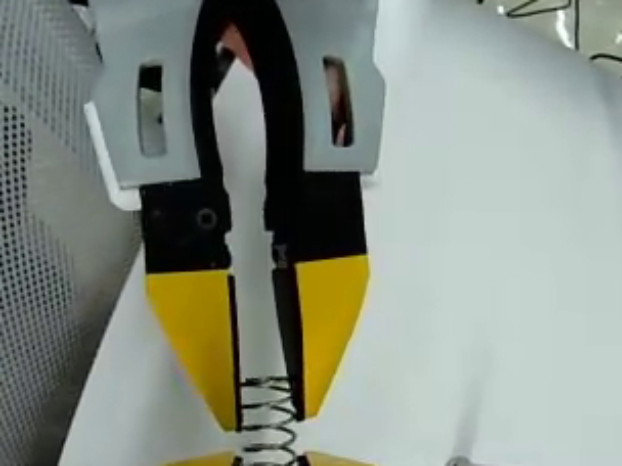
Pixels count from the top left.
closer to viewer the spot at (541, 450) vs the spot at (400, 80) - the spot at (541, 450)
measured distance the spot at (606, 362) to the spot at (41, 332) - 34.4cm
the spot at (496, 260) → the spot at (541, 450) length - 11.7cm
